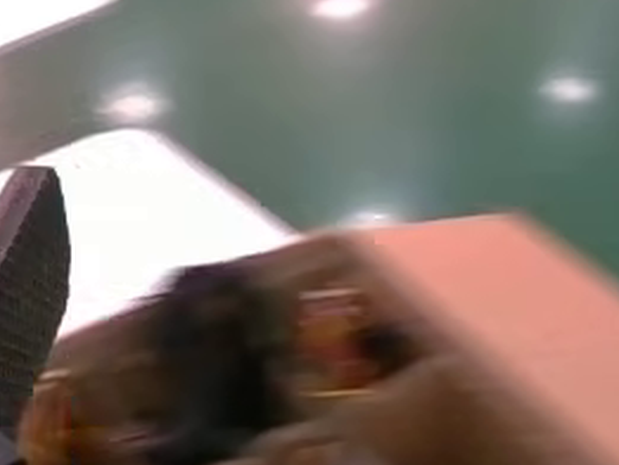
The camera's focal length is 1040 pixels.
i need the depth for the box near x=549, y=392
Roughly 51.9 centimeters from the viewpoint.

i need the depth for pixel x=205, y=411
Roughly 49.1 centimeters from the viewpoint.

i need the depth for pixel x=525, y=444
Roughly 51.8 centimeters from the viewpoint.

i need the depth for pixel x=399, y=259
Roughly 60.0 centimeters from the viewpoint.

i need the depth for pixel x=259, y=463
Roughly 48.2 centimeters from the viewpoint.

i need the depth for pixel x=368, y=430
Roughly 52.3 centimeters from the viewpoint.

